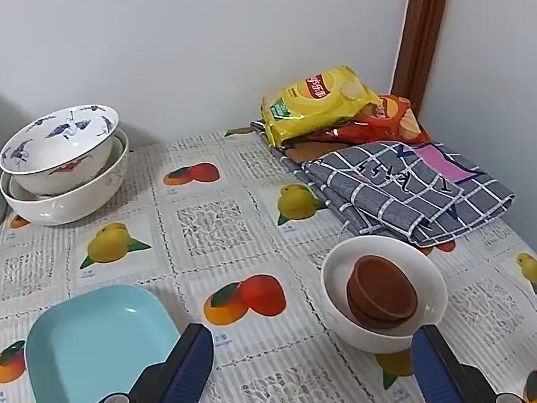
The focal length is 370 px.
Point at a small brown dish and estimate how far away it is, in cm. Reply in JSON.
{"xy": [382, 297], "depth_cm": 32.6}
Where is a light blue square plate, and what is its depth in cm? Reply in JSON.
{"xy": [88, 348], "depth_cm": 27.9}
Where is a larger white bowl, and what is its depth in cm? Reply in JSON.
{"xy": [45, 211], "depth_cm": 34.3}
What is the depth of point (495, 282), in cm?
41.3
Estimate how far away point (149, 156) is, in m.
0.536
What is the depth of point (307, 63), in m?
0.629
